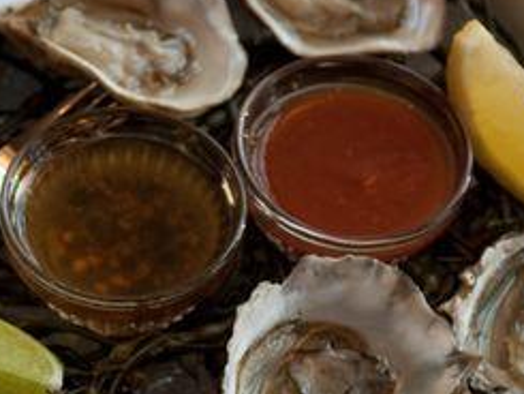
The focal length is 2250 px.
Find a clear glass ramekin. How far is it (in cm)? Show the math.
Location: (120, 305)
Edge pixels: (1, 223), (244, 217)
Span in pixels = √((244 - 1)² + (223 - 217)²) = 243 px
Real span ≈ 6.6 cm
Depth = focal length · real span / span in pixels = 2250 · 6.6 / 243 = 61.1 cm
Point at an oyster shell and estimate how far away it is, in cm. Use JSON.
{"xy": [330, 390], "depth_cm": 58.0}
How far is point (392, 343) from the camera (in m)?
0.58
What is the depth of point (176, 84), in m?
0.65
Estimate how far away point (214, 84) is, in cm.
64.0
